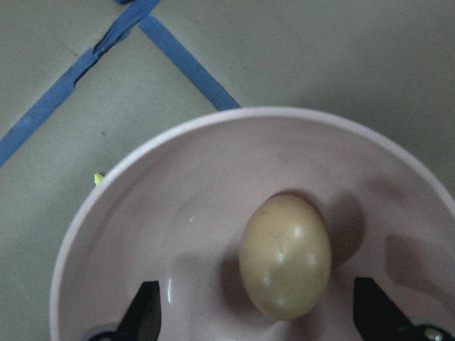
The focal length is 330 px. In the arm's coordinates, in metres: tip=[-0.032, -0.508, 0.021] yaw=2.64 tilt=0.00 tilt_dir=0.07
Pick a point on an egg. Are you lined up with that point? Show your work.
Egg: pixel (284, 257)
Spot straight below the gripper: (254, 289)
Gap right in the image: about 0.012 m
Gap up in the image: about 0.022 m
Image right, in the arm's axes = (cos(yaw), sin(yaw)) = (cos(2.64), sin(2.64)) = (-0.877, 0.481)
Image up, in the arm's axes = (-sin(yaw), cos(yaw)) = (-0.481, -0.877)
Move = gap right * image right + gap up * image up = 0.012 * (-0.877, 0.481) + 0.022 * (-0.481, -0.877) = (-0.021, -0.014) m
Goal = tip + move = (-0.032, -0.508) + (-0.021, -0.014) = (-0.053, -0.522) m
Length of the move = sqrt((-0.021)^2 + (-0.014)^2) = 0.025 m
Lined up (within 0.02 m)? 0.025 >= 0.02, so no
